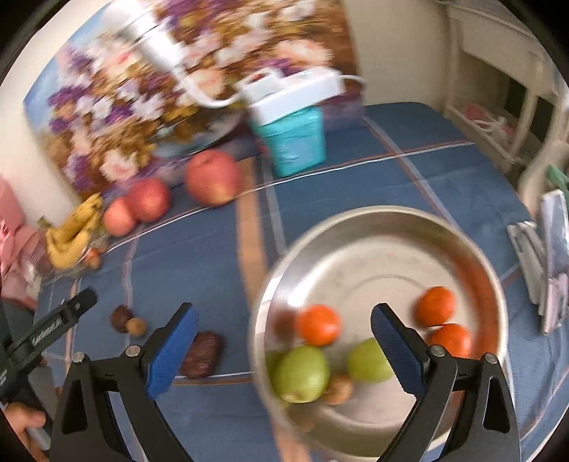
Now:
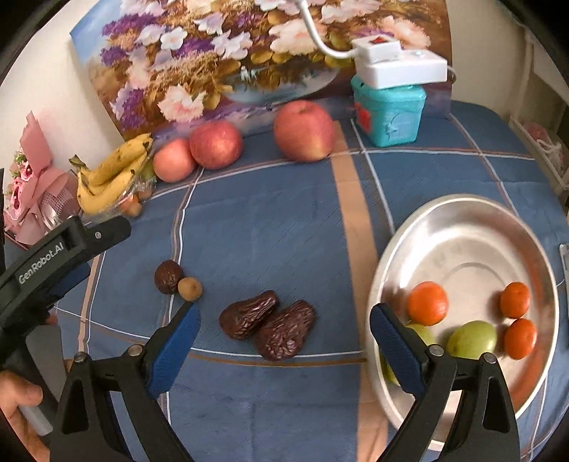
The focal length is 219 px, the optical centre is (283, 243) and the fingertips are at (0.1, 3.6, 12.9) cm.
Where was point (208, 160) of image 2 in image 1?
[143, 215]
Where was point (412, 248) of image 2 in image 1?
[302, 273]
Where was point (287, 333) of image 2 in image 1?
[197, 357]
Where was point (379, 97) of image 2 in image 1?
[267, 133]
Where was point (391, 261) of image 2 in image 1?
[274, 291]
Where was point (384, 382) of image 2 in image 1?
[273, 399]
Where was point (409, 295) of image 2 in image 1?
[299, 320]
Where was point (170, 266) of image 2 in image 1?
[122, 309]
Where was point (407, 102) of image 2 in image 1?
[298, 128]
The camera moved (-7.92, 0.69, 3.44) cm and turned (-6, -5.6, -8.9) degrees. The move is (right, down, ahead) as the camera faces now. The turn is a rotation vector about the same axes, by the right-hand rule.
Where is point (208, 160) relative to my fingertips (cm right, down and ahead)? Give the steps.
In image 1: (143, 215)
Lens distortion: too large to triangulate
Depth ≈ 27.3 cm
Right of the camera ≈ -10.4 cm
Down from the camera ≈ -11.5 cm
Offset = (right, down, depth) - fingertips = (-10.4, -11.5, 27.3) - (0.1, 3.6, 12.9) = (-10.5, -15.1, 14.4) cm
Between the fingers? no
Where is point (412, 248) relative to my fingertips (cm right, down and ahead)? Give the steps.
In image 1: (302, 273)
Lens distortion: too large to triangulate
Depth ≈ 16.8 cm
Right of the camera ≈ 11.3 cm
Down from the camera ≈ 0.4 cm
Offset = (right, down, depth) - fingertips = (11.3, 0.4, 16.8) - (0.1, 3.6, 12.9) = (11.2, -3.2, 3.9) cm
Between the fingers? no
